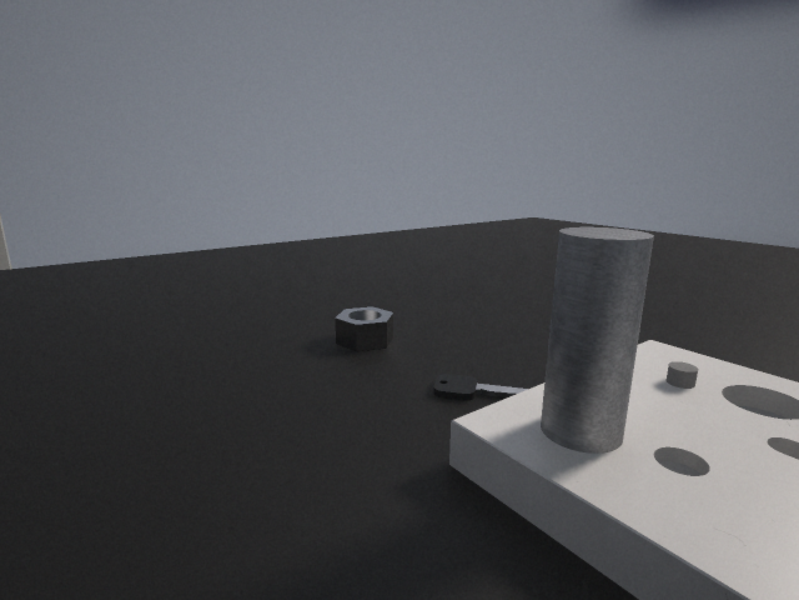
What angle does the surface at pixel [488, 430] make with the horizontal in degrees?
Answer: 0
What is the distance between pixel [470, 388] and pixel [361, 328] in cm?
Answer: 8
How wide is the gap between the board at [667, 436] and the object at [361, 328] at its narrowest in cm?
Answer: 11
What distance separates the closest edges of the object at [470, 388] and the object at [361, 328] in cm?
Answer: 5
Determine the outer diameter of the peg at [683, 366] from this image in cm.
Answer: 1
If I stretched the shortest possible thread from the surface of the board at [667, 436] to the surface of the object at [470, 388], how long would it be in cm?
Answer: 1
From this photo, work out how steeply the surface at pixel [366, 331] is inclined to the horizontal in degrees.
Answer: 90
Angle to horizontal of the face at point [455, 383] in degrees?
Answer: 0
